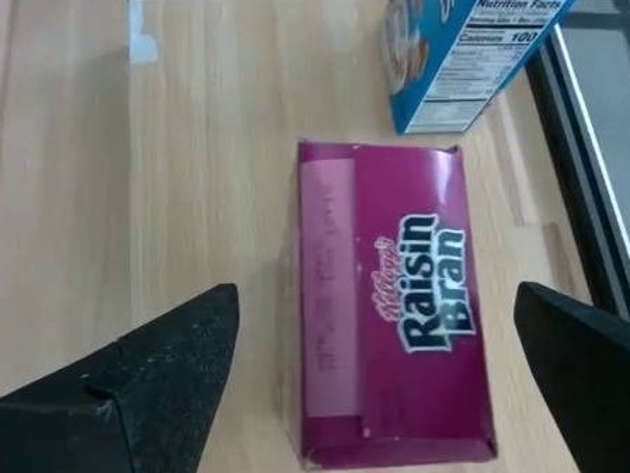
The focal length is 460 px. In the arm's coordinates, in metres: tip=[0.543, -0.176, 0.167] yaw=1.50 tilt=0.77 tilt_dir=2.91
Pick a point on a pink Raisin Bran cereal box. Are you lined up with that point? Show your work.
Pink Raisin Bran cereal box: pixel (382, 303)
Where the gripper would land if it went straight down: (390, 308)
Offset right in the picture: about -0.005 m
Offset up in the picture: about -0.002 m
Picture right, in the arm's axes = (cos(yaw), sin(yaw)) = (cos(1.50), sin(1.50)) = (0.071, 0.997)
Picture up, in the arm's axes = (-sin(yaw), cos(yaw)) = (-0.997, 0.071)
Move = offset right * picture right + offset up * picture up = -0.005 * (0.071, 0.997) + (-0.002) * (-0.997, 0.071) = (0.002, -0.005) m
New position = tip + move = (0.543, -0.176) + (0.002, -0.005) = (0.545, -0.181) m
Distance to move = sqrt(0.002^2 + (-0.005)^2) = 0.005 m
Lined up (within 0.02 m)? 0.005 < 0.02, so yes
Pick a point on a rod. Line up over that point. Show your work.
Rod: pixel (601, 191)
Where the gripper would land if it went straight down: (390, 308)
Offset right in the picture: about 0.180 m
Offset up in the picture: about 0.116 m
Picture right, in the arm's axes = (cos(yaw), sin(yaw)) = (cos(1.50), sin(1.50)) = (0.071, 0.997)
Picture up, in the arm's axes = (-sin(yaw), cos(yaw)) = (-0.997, 0.071)
Move = offset right * picture right + offset up * picture up = 0.180 * (0.071, 0.997) + 0.116 * (-0.997, 0.071) = (-0.103, 0.188) m
New position = tip + move = (0.543, -0.176) + (-0.103, 0.188) = (0.440, 0.012) m
Distance to move = sqrt((-0.103)^2 + 0.188^2) = 0.214 m
Lined up already (within 0.02 m)? 0.214 >= 0.02, so no
